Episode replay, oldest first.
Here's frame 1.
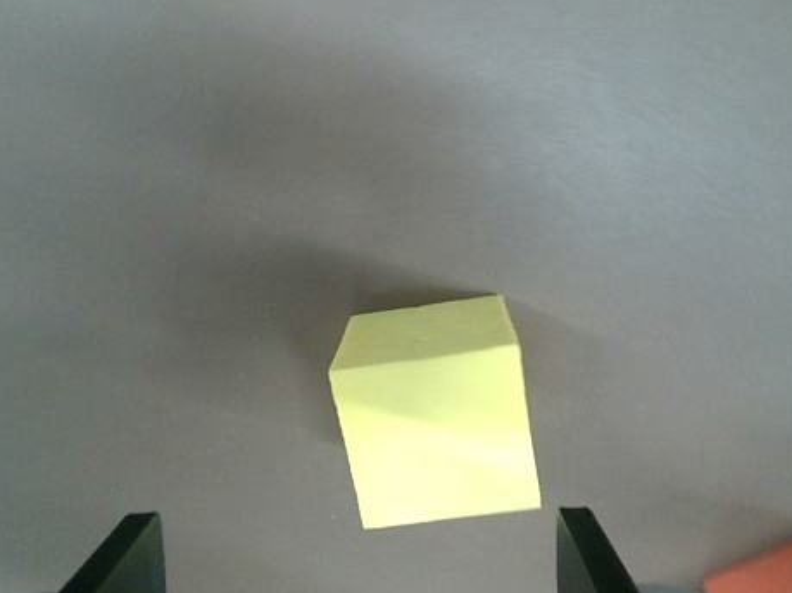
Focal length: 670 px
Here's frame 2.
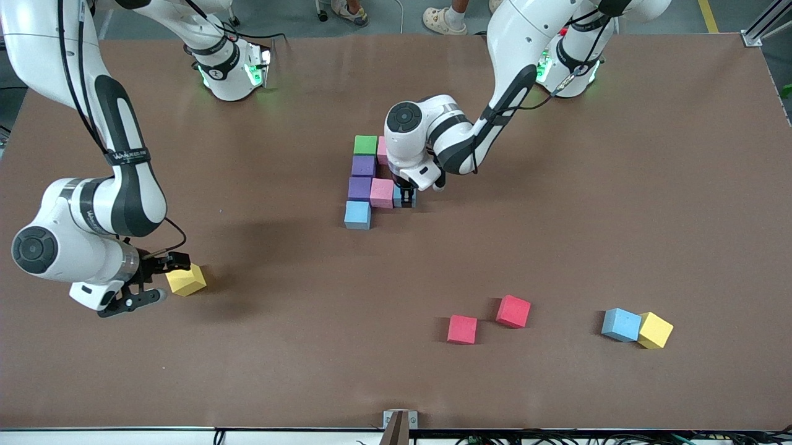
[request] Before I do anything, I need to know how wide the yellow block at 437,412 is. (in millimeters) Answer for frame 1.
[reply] 61
